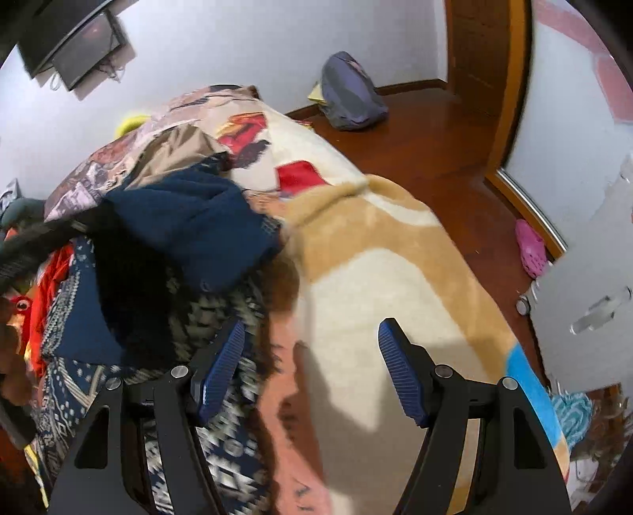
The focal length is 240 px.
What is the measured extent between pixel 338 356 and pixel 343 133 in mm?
1242

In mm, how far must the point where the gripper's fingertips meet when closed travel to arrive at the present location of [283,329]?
52

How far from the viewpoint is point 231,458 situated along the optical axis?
4.55 inches

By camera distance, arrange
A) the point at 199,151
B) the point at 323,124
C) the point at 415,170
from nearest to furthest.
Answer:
the point at 199,151, the point at 415,170, the point at 323,124

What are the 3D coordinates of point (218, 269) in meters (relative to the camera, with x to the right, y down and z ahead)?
(-0.064, 0.004, 0.164)

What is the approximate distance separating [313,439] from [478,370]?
4.82 inches

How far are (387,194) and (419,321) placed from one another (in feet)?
0.479

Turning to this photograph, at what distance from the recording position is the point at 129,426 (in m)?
0.049

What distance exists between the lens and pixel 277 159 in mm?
352

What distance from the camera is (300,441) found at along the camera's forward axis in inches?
5.13

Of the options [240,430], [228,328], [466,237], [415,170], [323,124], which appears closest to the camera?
[228,328]

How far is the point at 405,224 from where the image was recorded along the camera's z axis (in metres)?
0.209

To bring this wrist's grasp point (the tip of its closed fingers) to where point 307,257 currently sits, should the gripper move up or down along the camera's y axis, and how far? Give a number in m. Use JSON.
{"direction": "up", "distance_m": 0.041}

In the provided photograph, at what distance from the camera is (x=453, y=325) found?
15.0 cm

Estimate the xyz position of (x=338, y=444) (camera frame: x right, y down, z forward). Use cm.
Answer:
(1.9, 11.6, 12.4)

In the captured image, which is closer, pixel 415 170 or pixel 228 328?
pixel 228 328

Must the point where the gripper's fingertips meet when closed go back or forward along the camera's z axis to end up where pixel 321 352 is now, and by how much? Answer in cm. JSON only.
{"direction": "forward", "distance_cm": 2.9}

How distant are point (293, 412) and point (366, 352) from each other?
0.210 ft

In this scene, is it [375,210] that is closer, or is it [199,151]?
[375,210]

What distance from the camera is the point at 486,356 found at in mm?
134

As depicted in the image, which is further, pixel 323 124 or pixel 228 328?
pixel 323 124

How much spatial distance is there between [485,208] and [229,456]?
102.5cm

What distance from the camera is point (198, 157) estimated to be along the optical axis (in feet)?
1.105

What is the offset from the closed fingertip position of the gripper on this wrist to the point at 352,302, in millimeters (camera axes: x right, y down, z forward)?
(30, -9, 39)

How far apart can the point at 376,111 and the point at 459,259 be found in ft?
3.866

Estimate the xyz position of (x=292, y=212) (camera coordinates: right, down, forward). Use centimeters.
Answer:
(-1.5, -4.8, 22.7)

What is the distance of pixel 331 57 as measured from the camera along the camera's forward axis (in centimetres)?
96.5
